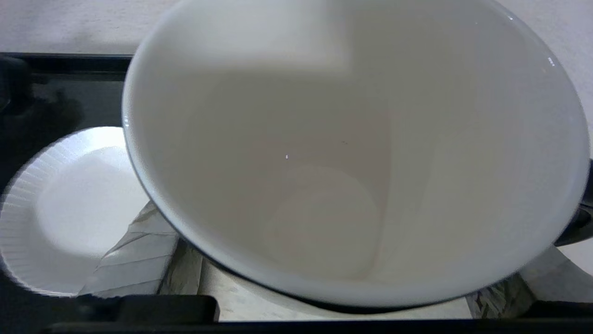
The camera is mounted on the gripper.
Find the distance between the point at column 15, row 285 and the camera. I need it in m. 0.173
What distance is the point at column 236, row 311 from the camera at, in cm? 17.5
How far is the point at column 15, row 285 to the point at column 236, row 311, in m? 0.129
